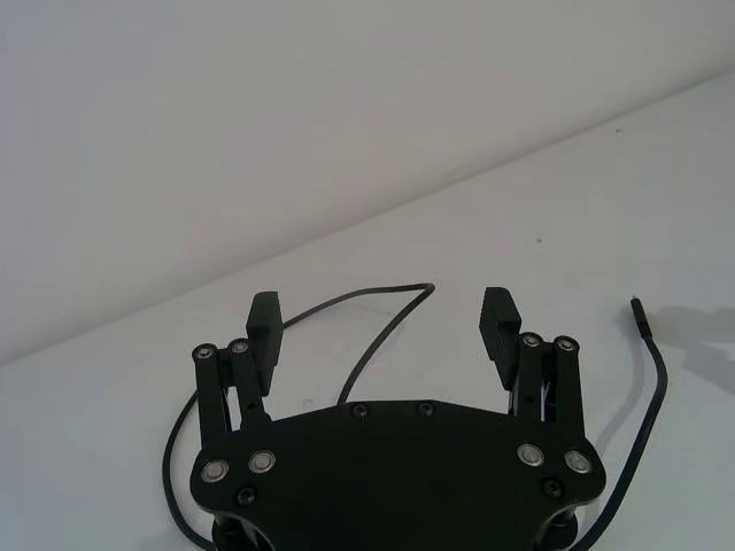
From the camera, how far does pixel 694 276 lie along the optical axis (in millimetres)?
346

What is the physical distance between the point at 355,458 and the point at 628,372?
10.14 inches

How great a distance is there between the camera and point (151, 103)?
0.407 m

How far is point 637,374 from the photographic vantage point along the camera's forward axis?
0.287m

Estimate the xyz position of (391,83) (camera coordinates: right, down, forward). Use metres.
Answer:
(0.025, -0.215, 0.491)

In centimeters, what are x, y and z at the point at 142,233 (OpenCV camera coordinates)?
(-23.4, -4.9, 46.8)

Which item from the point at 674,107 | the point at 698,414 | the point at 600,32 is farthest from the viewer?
the point at 674,107

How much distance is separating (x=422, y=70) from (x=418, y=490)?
491 mm

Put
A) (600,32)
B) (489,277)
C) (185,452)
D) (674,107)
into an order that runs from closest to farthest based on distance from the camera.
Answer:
(185,452)
(489,277)
(600,32)
(674,107)

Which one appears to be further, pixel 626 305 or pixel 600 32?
pixel 600 32

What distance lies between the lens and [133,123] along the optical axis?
410mm

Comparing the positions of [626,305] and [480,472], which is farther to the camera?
[626,305]

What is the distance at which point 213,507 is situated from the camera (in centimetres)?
9.2

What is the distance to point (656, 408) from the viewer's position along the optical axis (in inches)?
10.45

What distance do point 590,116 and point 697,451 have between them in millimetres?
531

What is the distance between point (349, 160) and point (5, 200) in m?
0.333

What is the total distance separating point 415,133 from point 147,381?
39.1 cm

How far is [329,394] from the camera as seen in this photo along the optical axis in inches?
13.30

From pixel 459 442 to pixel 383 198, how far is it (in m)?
0.487

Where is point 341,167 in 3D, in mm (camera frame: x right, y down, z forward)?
(-30, -131, 522)

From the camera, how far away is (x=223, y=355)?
14.6cm

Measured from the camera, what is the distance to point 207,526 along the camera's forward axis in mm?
272
